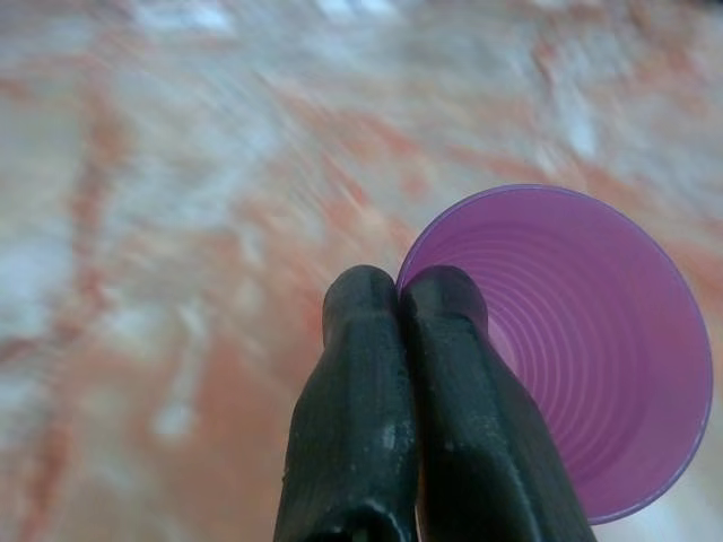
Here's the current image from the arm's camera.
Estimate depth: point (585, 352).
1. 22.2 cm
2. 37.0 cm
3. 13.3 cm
3
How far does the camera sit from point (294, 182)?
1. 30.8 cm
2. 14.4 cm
1
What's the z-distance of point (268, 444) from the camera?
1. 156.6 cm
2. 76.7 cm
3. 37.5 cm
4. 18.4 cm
4
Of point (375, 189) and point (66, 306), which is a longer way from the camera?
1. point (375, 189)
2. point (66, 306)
1
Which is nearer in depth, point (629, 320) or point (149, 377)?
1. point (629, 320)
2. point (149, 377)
1
